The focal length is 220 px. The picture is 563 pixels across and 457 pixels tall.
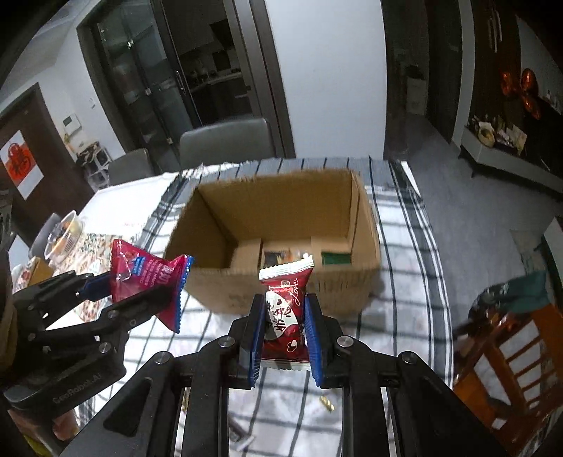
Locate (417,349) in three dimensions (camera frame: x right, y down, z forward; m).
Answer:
(0.190, 0.153, 0.239)

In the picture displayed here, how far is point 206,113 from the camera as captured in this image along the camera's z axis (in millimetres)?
2779

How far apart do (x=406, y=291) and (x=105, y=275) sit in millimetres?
378

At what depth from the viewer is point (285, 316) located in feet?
0.361

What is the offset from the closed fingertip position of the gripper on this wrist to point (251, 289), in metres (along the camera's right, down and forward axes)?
(-0.037, 0.014, 0.094)

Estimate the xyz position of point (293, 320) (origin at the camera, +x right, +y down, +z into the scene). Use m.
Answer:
(0.005, 0.041, 0.109)

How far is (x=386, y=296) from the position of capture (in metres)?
0.301

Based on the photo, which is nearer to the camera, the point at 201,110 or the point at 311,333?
the point at 311,333

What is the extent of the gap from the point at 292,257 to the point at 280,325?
0.847 ft

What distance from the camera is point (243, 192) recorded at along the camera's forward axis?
30.3 cm

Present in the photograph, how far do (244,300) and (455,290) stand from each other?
124.5 cm

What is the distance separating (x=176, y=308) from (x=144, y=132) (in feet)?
6.754

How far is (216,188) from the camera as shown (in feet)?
0.983

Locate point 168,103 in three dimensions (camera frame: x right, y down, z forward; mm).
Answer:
(-902, -1074, 1237)

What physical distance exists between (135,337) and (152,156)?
1948 mm

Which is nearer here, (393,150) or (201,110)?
(393,150)

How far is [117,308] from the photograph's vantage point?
0.094 metres

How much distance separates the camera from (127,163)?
73.9 centimetres

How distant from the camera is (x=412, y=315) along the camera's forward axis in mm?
272

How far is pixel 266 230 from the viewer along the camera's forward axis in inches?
14.51

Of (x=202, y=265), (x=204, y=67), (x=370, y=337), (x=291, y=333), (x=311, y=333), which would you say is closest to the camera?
(x=311, y=333)

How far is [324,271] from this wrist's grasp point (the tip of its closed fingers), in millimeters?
64

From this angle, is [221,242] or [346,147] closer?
[221,242]

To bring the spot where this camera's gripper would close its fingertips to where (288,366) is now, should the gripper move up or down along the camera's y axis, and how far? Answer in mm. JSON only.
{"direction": "down", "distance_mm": 31}

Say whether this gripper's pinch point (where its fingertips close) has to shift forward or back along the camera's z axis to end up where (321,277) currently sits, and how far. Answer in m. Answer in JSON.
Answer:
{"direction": "forward", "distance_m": 0.063}

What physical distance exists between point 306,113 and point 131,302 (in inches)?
52.44

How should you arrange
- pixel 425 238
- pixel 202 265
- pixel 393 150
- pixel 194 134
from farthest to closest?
1. pixel 393 150
2. pixel 194 134
3. pixel 425 238
4. pixel 202 265
